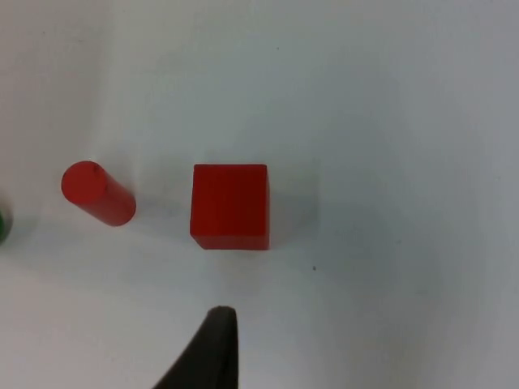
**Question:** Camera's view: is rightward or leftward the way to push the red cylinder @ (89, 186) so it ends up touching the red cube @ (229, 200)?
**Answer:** Rightward

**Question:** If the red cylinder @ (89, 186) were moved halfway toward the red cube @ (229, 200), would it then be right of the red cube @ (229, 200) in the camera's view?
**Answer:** No

